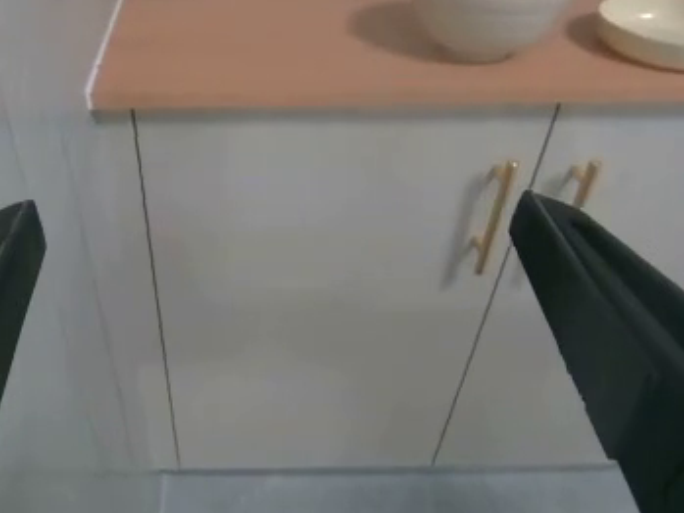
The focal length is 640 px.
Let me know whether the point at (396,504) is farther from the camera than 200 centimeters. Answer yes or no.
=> no
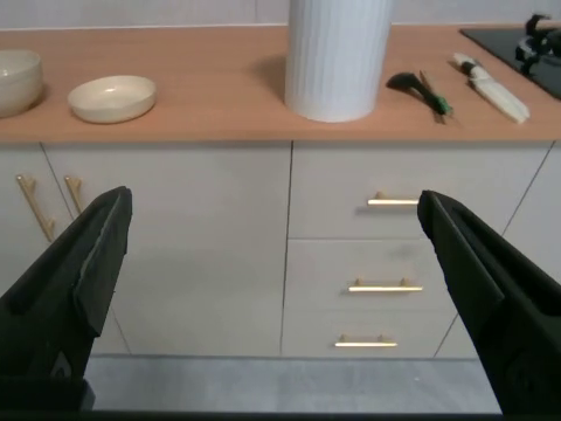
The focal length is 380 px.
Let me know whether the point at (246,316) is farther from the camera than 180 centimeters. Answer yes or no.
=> no
